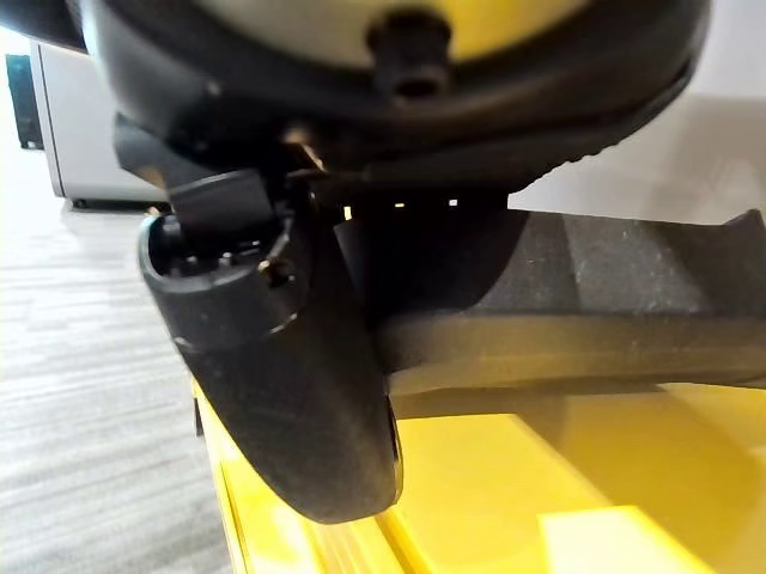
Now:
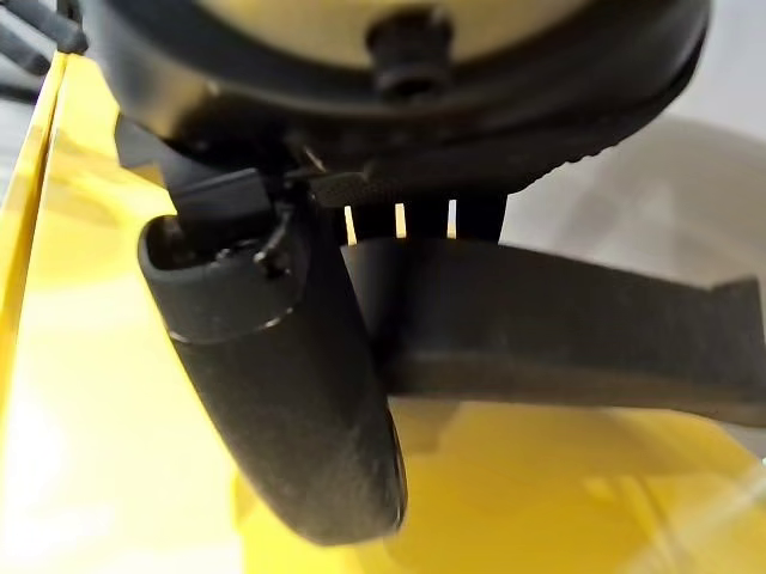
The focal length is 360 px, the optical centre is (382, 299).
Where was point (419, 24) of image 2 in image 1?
on the gripper
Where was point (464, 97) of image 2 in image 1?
on the gripper
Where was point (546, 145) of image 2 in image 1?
on the gripper
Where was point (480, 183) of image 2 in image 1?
on the gripper
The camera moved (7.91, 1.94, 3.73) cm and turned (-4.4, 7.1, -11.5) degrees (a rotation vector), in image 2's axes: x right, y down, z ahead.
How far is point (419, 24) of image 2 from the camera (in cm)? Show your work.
Same point in image 1: it moves with the camera, so can't triangulate
Depth by eye ≈ 4.5 cm
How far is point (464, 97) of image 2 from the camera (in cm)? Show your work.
Same point in image 1: it moves with the camera, so can't triangulate
Depth by eye ≈ 5.2 cm
